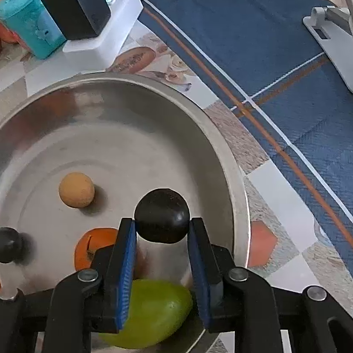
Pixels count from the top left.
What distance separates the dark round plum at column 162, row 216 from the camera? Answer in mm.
The dark round plum at column 162, row 216 sits about 117 mm away.
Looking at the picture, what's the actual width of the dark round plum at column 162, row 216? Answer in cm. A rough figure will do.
Best guess: 3 cm.
